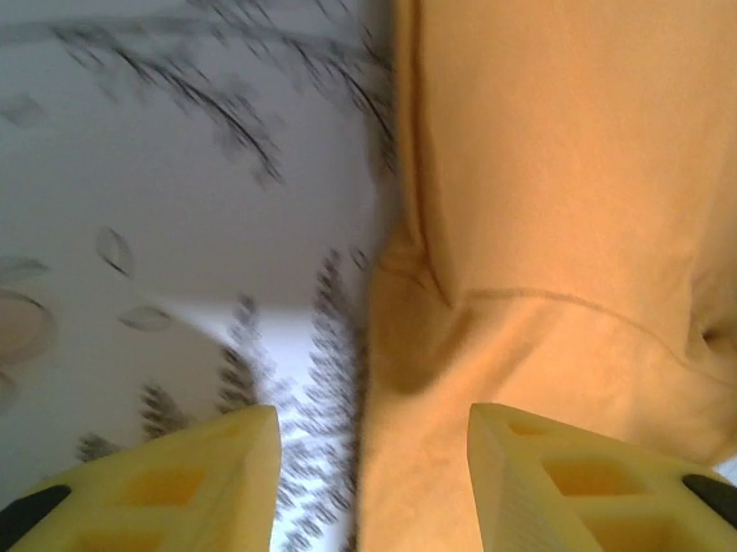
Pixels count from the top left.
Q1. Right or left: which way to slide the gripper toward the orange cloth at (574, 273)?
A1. Right, no doubt.

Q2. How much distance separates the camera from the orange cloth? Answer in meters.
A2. The orange cloth sits about 0.132 meters away.

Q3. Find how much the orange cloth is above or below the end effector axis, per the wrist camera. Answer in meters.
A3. 0.007 meters up in the tool frame.

